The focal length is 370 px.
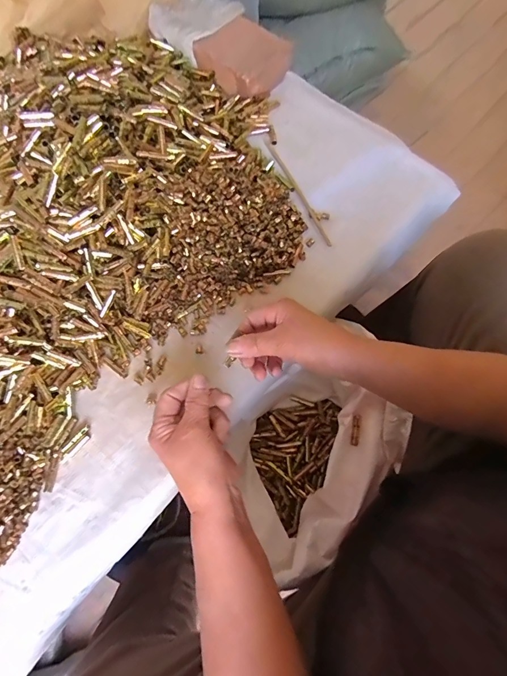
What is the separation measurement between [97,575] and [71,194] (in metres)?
0.441

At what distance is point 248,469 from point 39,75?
57.0cm

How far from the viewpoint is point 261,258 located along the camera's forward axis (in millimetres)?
505

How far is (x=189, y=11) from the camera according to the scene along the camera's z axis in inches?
24.07

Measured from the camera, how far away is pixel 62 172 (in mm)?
438

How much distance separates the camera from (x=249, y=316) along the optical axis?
400 mm

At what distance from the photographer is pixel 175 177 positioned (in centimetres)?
48.6

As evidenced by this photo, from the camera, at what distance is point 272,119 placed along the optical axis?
1.977 feet

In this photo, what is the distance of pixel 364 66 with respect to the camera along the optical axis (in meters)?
1.051

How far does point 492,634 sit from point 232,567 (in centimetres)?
18.1

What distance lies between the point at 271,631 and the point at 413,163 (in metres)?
0.607

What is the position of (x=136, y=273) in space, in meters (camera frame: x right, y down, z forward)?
(-0.155, -0.086, 0.494)

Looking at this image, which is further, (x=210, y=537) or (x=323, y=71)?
(x=323, y=71)

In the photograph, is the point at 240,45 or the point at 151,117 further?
the point at 240,45

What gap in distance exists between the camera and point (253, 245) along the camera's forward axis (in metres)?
0.502

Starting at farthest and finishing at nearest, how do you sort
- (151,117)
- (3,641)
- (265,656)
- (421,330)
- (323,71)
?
(323,71)
(421,330)
(151,117)
(3,641)
(265,656)

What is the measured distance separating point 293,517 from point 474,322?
0.379m

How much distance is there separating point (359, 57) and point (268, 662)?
1.287 m

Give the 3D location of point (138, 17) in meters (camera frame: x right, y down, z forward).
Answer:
(-0.188, -0.523, 0.607)

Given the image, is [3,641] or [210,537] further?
[3,641]

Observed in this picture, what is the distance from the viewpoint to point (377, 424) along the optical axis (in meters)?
0.498

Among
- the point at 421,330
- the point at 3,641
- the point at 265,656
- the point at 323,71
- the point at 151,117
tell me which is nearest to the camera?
the point at 265,656

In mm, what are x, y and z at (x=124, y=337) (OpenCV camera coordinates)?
(-170, -1, 490)
